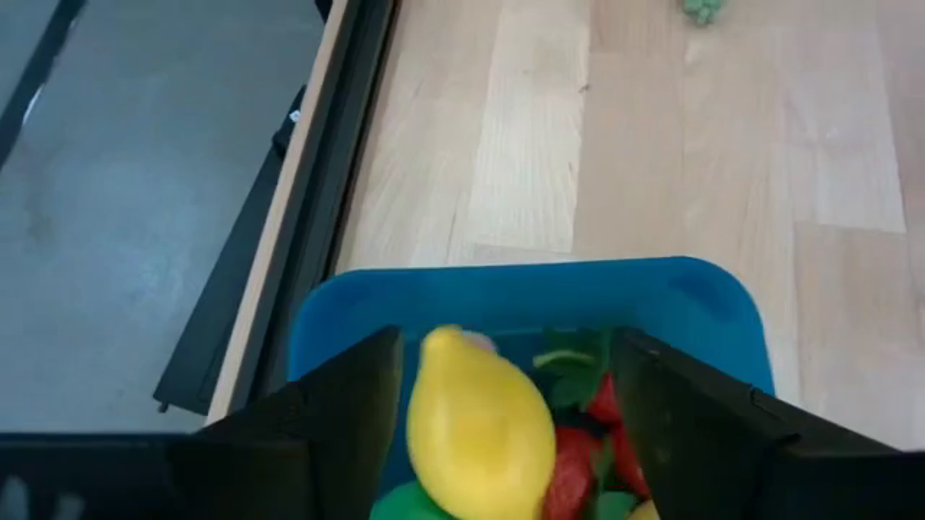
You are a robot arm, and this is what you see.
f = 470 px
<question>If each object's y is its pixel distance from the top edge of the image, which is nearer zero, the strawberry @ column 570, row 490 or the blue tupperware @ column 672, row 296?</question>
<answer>The blue tupperware.</answer>
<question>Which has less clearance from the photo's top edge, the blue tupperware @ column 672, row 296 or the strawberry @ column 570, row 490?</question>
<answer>The blue tupperware.</answer>
